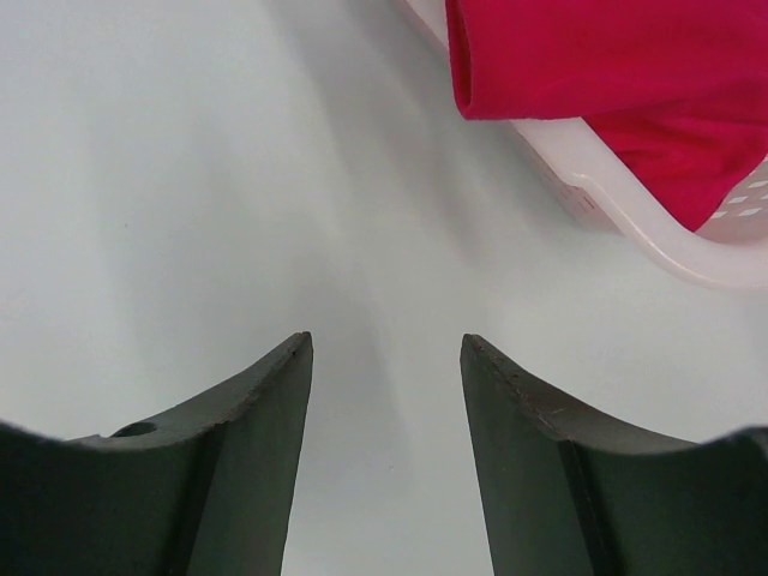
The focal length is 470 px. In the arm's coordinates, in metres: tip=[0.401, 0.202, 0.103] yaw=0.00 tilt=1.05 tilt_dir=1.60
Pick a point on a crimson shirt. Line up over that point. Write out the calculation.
Crimson shirt: pixel (600, 60)
Spot straight below the gripper: (396, 353)
Offset right in the image ≈ 0.064 m
Offset up in the image ≈ 0.080 m
Image right, in the arm's axes = (cos(yaw), sin(yaw)) = (cos(0.00), sin(0.00)) = (1.000, 0.000)
Image up, in the arm's axes = (-sin(yaw), cos(yaw)) = (0.000, 1.000)
Move = offset right × image right + offset up × image up = 0.064 × (1.000, 0.000) + 0.080 × (0.000, 1.000) = (0.064, 0.080) m
Target = tip + move = (0.401, 0.202) + (0.064, 0.080) = (0.465, 0.282) m
Distance to move = √(0.064² + 0.080²) = 0.102 m
Lined up before the move (within 0.02 m)? 0.102 ≥ 0.02, so no
